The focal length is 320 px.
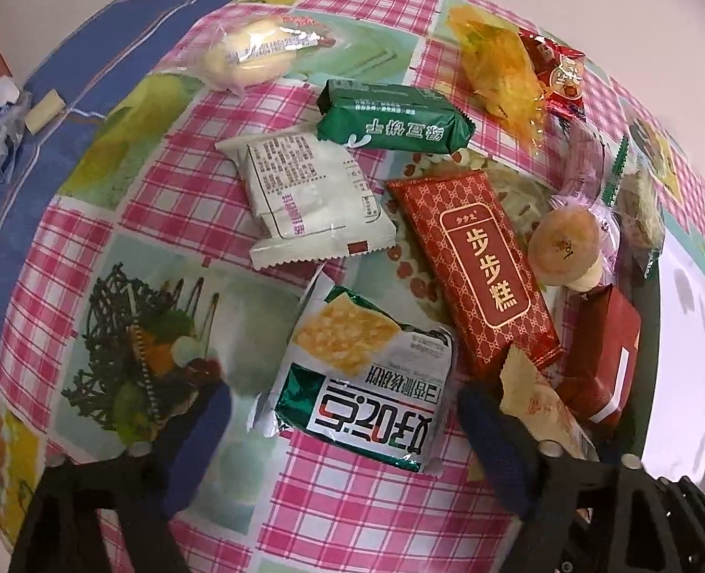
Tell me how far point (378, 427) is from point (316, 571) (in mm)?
86

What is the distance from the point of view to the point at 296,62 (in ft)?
0.595

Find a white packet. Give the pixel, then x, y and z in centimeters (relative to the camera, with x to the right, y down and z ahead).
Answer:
(311, 197), at (-1.7, -3.7, 13.1)

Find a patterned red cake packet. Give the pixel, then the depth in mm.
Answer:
[478, 278], 140 mm

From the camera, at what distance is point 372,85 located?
14.7 centimetres

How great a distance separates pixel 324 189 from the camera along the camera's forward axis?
0.133 meters

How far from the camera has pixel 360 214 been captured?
13.5 centimetres

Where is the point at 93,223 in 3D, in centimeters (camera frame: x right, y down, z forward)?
(-14.3, -3.6, 13.2)

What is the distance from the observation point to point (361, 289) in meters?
0.143

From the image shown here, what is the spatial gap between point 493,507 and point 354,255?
14.6 cm

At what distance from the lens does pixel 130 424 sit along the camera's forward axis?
4.39 inches

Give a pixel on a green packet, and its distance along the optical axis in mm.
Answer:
[392,117], 135 mm

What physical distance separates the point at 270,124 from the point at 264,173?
54mm

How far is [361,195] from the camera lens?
0.135 metres

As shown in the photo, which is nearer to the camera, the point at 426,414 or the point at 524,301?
the point at 426,414

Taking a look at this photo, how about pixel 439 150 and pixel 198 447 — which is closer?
pixel 198 447

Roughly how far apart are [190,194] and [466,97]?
19.3 centimetres

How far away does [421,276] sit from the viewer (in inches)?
5.85

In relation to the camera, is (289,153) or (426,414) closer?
(426,414)

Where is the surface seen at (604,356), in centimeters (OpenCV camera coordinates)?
(13.0, 3.4, 12.5)
